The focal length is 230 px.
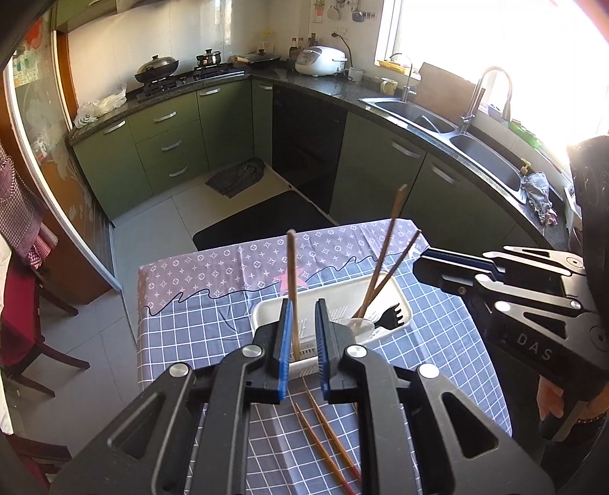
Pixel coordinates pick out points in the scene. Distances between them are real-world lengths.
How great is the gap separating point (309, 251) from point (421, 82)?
4.045ft

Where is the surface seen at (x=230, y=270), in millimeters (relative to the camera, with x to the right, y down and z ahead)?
(-129, 38, 405)

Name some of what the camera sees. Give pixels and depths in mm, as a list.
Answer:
- white utensil basket (403, 304): 210 mm
- sink counter (475, 144): 796 mm
- table (183, 327): 331 mm

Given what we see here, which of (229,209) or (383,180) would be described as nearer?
(383,180)

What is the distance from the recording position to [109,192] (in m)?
1.16

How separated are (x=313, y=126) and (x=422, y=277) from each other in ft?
3.84

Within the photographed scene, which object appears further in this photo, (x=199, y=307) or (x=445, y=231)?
(x=445, y=231)

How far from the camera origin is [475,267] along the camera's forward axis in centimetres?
11.7

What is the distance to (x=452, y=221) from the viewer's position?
28.95 inches

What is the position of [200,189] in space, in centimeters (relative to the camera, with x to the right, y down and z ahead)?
(-78.1, -45.6, 163.4)

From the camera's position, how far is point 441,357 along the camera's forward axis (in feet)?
1.05

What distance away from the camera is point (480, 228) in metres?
0.64

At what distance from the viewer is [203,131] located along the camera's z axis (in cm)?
137.1

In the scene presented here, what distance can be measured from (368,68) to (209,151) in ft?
4.14

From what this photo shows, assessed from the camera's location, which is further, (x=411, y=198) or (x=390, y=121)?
(x=411, y=198)

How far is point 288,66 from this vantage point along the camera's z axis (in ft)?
4.48

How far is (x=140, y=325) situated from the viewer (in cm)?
32.4

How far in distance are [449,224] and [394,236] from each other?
17.84 inches
